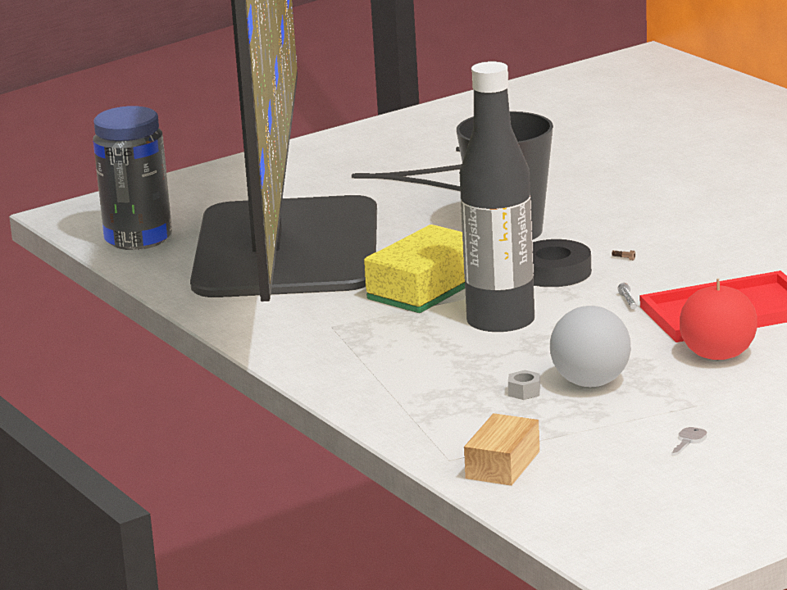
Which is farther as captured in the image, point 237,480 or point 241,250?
point 237,480

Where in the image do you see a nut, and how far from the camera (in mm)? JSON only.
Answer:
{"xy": [524, 384], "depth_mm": 2055}

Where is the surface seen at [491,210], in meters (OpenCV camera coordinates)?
(0.083, -0.072, 2.141)

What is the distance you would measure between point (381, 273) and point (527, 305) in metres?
0.142

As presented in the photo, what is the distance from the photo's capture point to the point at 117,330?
3.948m

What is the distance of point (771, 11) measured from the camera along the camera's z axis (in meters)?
2.718

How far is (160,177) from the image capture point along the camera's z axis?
7.852 feet

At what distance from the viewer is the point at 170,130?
4.799m

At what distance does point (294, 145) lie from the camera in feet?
8.712

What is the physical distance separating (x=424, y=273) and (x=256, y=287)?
0.165 metres

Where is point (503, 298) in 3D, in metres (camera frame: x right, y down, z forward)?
(0.095, 0.003, 2.174)

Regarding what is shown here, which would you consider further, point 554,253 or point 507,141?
point 554,253

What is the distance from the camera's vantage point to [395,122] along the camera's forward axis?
2.703m

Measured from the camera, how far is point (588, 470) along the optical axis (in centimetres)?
194.1

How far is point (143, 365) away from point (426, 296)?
5.396 feet

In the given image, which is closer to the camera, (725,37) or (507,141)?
(507,141)

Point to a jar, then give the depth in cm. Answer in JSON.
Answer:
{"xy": [132, 178], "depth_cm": 237.6}

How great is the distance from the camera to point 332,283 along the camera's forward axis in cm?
228.7

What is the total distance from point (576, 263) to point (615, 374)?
23.4 cm
